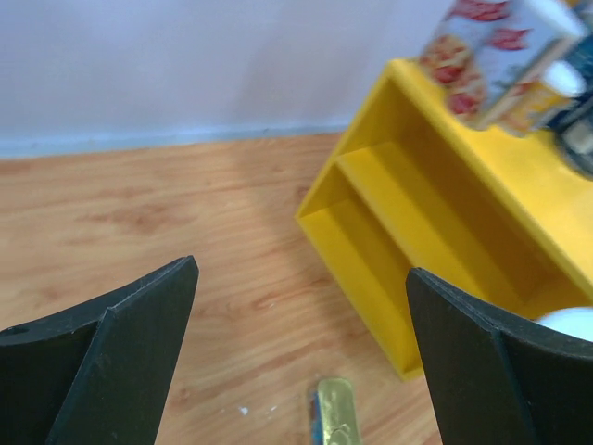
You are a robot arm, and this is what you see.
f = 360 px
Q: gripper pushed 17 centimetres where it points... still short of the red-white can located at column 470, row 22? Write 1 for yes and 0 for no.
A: 1
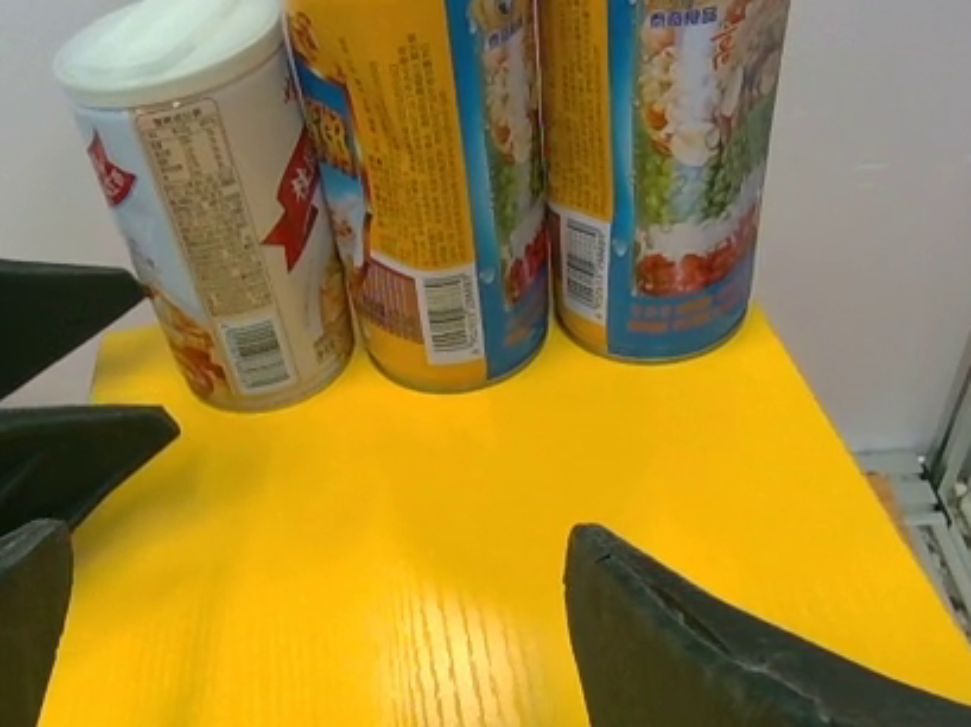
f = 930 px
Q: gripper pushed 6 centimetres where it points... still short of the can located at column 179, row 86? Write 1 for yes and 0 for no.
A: 1
